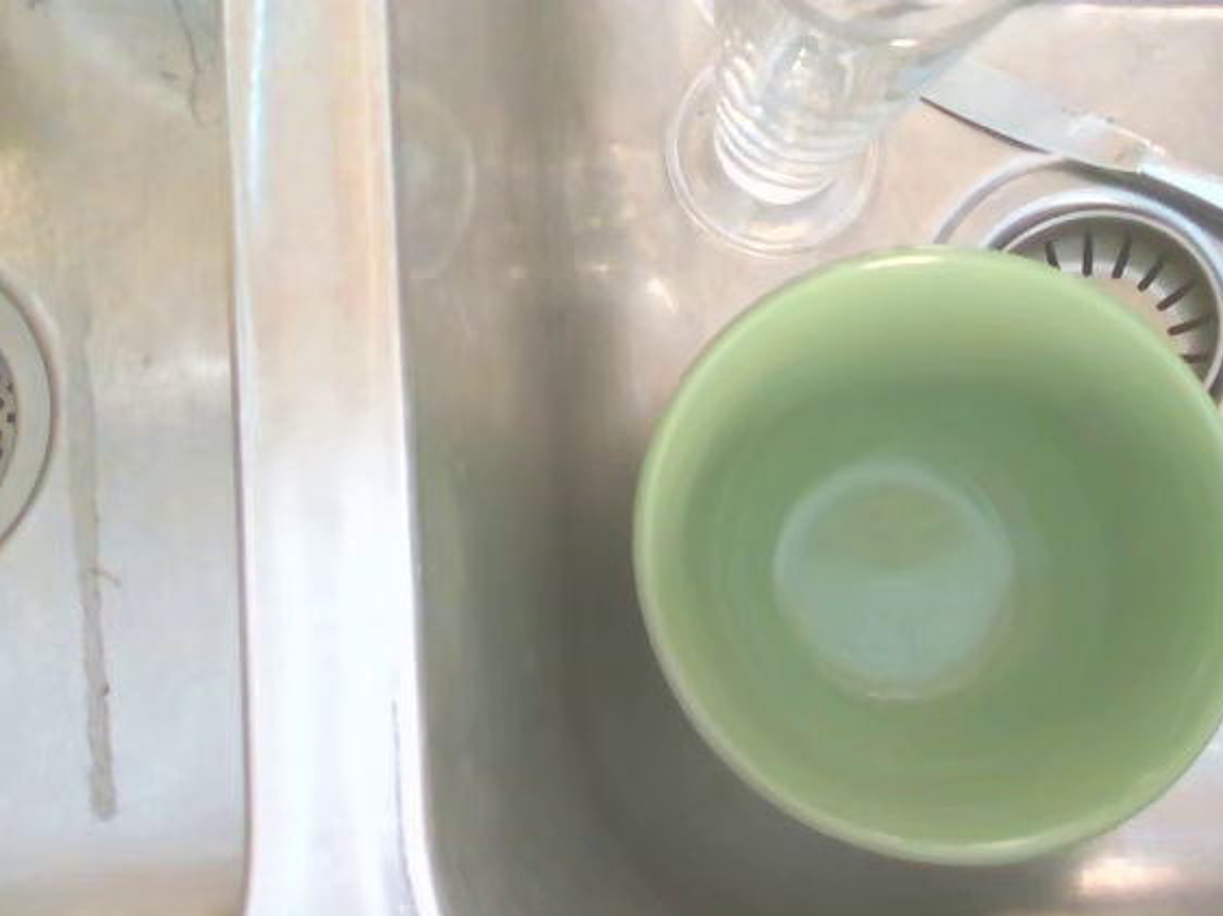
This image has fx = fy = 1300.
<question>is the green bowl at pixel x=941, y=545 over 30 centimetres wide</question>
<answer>Nope.</answer>
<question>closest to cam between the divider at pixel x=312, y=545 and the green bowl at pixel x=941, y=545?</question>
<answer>The divider.</answer>
